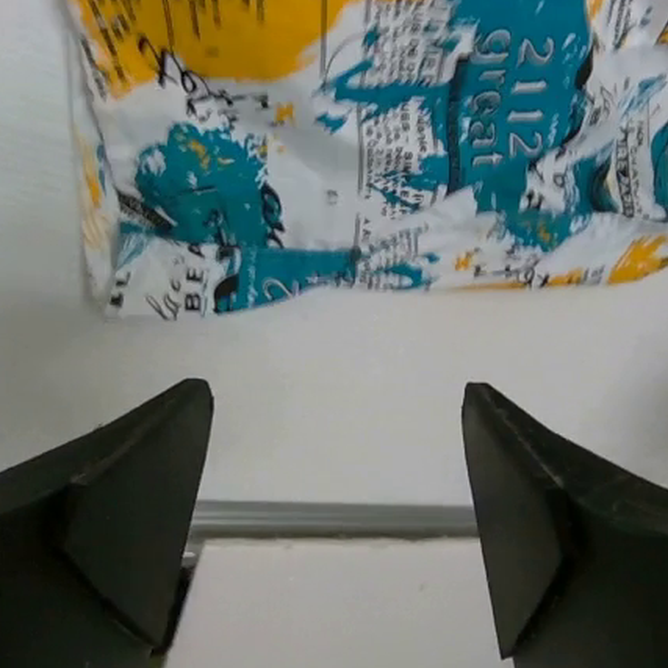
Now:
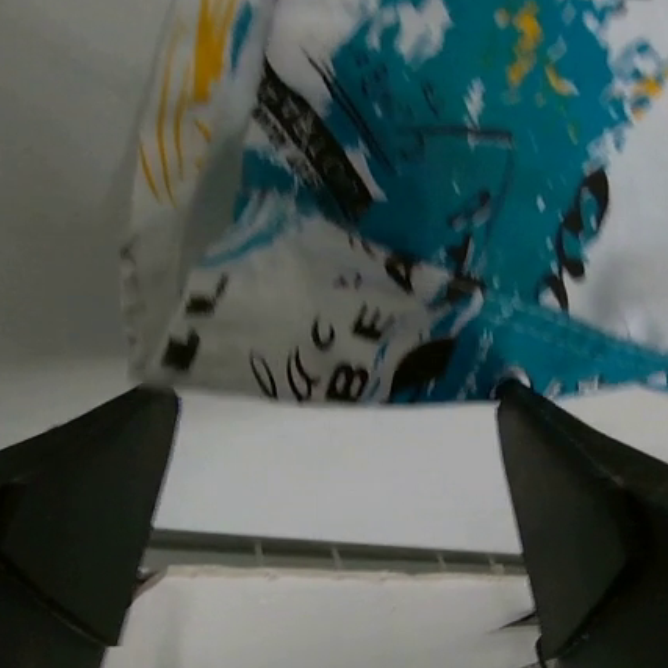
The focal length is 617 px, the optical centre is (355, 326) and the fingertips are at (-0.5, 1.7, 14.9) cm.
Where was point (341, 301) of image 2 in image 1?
[178, 269]
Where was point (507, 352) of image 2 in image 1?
[264, 272]
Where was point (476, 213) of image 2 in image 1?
[217, 218]
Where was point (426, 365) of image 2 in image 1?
[227, 287]
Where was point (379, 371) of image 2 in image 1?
[205, 294]
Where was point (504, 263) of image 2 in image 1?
[243, 234]
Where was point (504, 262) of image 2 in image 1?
[243, 233]
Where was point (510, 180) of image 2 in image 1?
[224, 202]
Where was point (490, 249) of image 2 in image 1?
[233, 230]
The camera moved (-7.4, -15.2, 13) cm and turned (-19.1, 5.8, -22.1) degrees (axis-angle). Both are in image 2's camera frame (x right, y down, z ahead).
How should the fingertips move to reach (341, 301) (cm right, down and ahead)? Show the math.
Same point in image 1: (178, 269)
Lens distortion: small
Without the rotation = (178, 269) rotated by (19.1, -5.8, 22.1) degrees = (168, -43)
Disparity in y = -43 - 301 = -344 px
Pixels from centre = -43 - 326 = -369 px
Depth = (focal length × move down - pixels from centre × move ahead) / disparity = (617 × (-15.2) - (-369) × 13) / (-344) = (-9378.4 - (-4797)) / (-344) = -4581.4 / (-344) = 13.3 cm
Right of the camera = (x - centre x) × depth / focal length = (341 - 355) × 13.3 / 617 = -0.3 cm
Down from the camera = (y - centre y) × depth / focal length = (301 - 326) × 13.3 / 617 = -0.5 cm
From the fingertips = (right, down, depth) - fingertips = (-0.3, -0.5, 13.3) - (-0.5, 1.7, 14.9) = (0.2, -2.2, -1.6) cm
Between the fingers? no
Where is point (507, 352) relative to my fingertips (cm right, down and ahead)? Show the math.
Same point in image 1: (264, 272)
Lens distortion: small
Without the rotation = (264, 272) rotated by (19.1, -5.8, 22.1) degrees = (261, 3)
Disparity in y = 3 - 352 = -349 px
Pixels from centre = 3 - 326 = -323 px
Depth = (focal length × move down - pixels from centre × move ahead) / disparity = (617 × (-15.2) - (-323) × 13) / (-349) = (-9378.4 - (-4199)) / (-349) = -5179.4 / (-349) = 14.8 cm
Right of the camera = (x - centre x) × depth / focal length = (507 - 355) × 14.8 / 617 = 3.6 cm
Down from the camera = (y - centre y) × depth / focal length = (352 - 326) × 14.8 / 617 = 0.6 cm
From the fingertips = (right, down, depth) - fingertips = (3.6, 0.6, 14.8) - (-0.5, 1.7, 14.9) = (4.1, -1.1, -0.1) cm
Between the fingers? maybe
